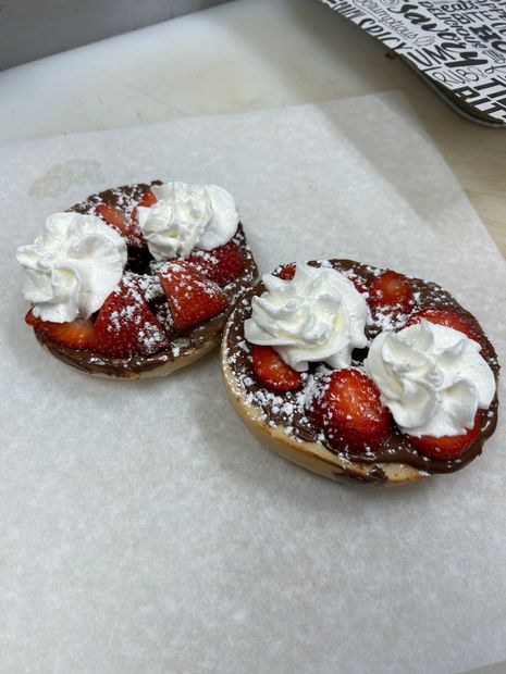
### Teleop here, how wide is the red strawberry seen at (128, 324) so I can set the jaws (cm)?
3.0 centimeters or so.

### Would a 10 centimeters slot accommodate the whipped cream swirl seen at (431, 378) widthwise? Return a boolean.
true

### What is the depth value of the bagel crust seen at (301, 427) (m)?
Roughly 0.350 meters from the viewpoint.

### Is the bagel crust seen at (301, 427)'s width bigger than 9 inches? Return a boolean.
false

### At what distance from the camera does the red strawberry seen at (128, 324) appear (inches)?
It's about 14.7 inches away.

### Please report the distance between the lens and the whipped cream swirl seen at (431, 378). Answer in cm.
About 33.6 centimeters.

